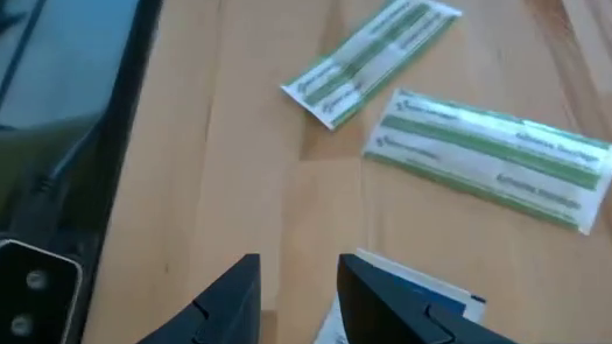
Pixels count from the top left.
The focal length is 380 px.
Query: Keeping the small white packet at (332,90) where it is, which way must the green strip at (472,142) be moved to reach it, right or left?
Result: left
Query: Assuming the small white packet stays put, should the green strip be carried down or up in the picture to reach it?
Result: up
